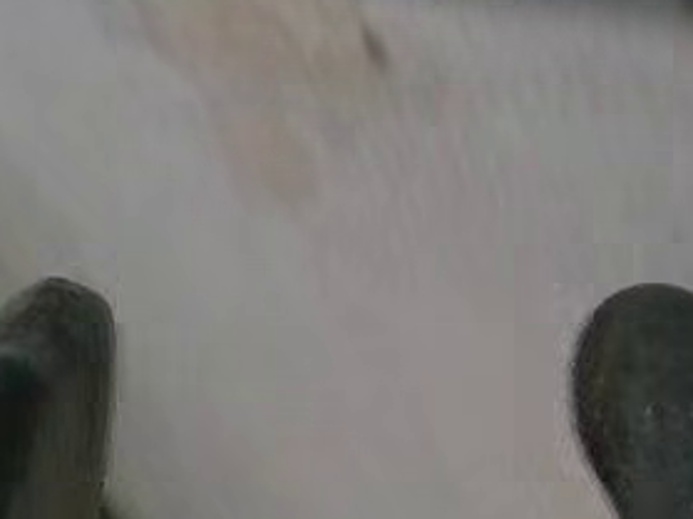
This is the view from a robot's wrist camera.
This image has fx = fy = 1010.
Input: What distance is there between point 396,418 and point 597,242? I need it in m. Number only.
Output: 0.091
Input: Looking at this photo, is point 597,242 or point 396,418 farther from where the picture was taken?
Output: point 396,418
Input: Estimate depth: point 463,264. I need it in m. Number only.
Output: 0.140
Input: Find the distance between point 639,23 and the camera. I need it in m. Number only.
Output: 0.089
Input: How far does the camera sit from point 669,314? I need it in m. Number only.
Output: 0.098
